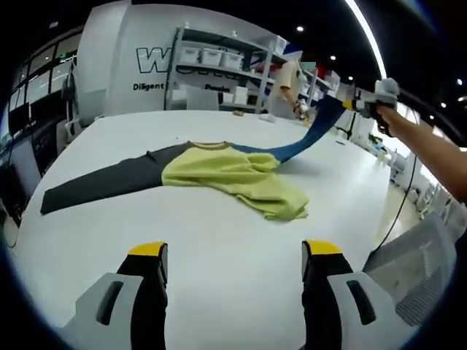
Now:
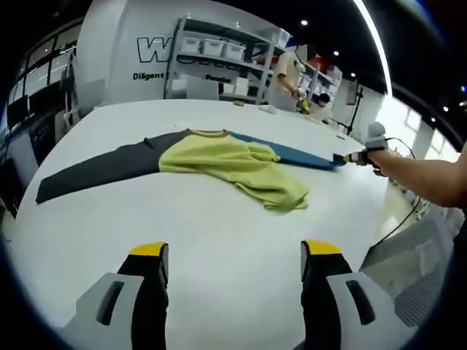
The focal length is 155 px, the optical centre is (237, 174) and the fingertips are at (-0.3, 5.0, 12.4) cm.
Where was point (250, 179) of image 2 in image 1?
[250, 190]
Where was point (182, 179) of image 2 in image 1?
[184, 192]
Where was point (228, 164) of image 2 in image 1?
[229, 177]
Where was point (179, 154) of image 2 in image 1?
[181, 167]
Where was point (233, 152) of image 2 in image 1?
[234, 164]
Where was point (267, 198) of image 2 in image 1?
[267, 209]
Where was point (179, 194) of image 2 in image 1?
[182, 207]
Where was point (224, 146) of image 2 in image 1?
[225, 158]
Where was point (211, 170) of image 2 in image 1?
[212, 183]
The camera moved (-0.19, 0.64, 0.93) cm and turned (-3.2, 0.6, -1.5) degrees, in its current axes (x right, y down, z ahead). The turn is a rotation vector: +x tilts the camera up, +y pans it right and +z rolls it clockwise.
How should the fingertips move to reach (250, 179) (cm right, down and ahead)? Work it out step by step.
In image 1: (250, 190)
Lens distortion: small
With the camera's turn undone = (250, 190) rotated by (3.2, -0.6, 1.5) degrees = (248, 182)
Parallax in y = 182 - 179 = 3 px, too small to triangulate
Depth ~ 27.8 cm
Right of the camera = (x - centre x) * depth / focal length = (250 - 237) * 27.8 / 155 = 2.3 cm
Down from the camera = (y - centre y) * depth / focal length = (179 - 174) * 27.8 / 155 = 0.9 cm
Offset = (right, down, depth) - fingertips = (2.3, 0.9, 27.8) - (-0.3, 5.0, 12.4) = (2.6, -4.1, 15.4) cm
Between the fingers? no
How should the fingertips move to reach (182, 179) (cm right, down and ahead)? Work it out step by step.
In image 1: (184, 192)
Lens distortion: small
With the camera's turn undone = (184, 192) rotated by (3.2, -0.6, 1.5) degrees = (182, 182)
Parallax in y = 182 - 179 = 3 px, too small to triangulate
Depth ~ 26.2 cm
Right of the camera ~ -9.7 cm
Down from the camera ~ 0.9 cm
Offset = (right, down, depth) - fingertips = (-9.7, 0.9, 26.2) - (-0.3, 5.0, 12.4) = (-9.4, -4.1, 13.8) cm
Between the fingers? no
